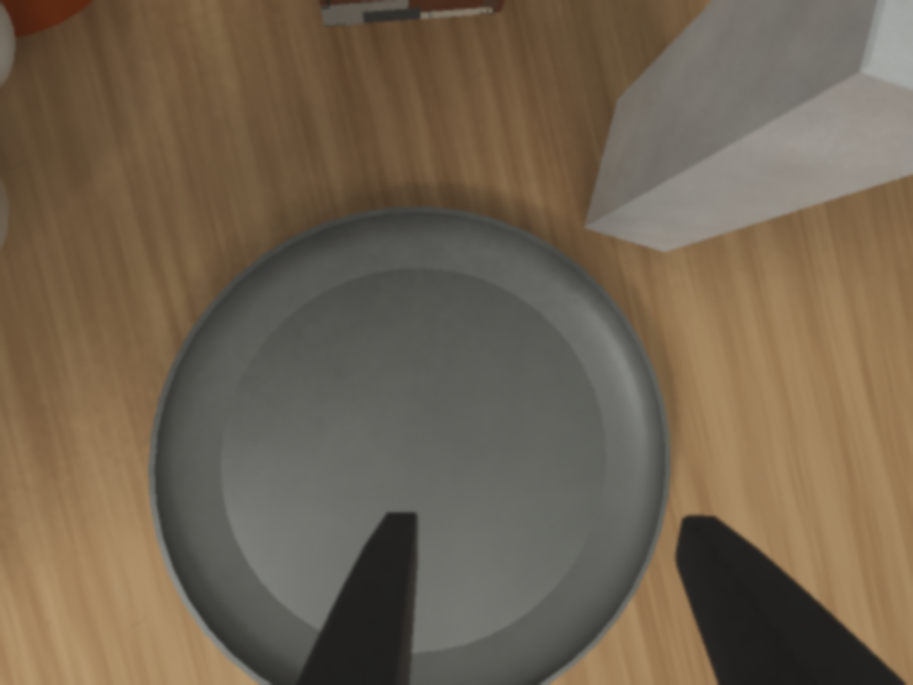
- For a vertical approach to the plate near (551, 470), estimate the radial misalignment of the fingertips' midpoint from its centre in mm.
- about 21 millimeters
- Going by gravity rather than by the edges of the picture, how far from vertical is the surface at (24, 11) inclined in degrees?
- about 0 degrees
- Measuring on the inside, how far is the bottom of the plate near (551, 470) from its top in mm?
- about 13 millimeters
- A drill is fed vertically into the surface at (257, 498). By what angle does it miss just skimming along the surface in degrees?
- about 90 degrees
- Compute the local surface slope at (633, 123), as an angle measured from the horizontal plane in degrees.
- about 90 degrees
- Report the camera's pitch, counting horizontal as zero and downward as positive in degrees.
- about 84 degrees
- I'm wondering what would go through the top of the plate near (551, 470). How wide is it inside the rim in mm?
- about 183 millimeters
